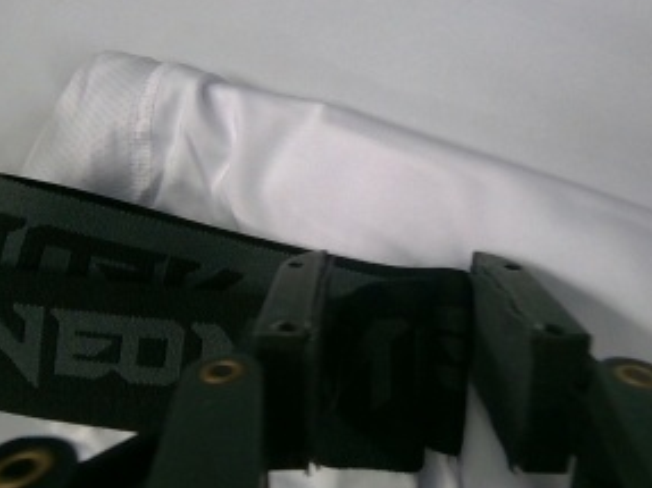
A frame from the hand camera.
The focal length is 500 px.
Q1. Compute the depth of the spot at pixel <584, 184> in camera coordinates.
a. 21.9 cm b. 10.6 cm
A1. b

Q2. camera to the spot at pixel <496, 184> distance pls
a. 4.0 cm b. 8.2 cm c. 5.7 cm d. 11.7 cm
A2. d

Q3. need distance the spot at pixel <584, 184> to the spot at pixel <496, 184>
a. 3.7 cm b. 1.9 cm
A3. b

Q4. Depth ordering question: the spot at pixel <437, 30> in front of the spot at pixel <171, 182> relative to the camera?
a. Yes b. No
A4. a

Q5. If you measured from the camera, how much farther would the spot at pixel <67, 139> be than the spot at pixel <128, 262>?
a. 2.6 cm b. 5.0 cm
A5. b

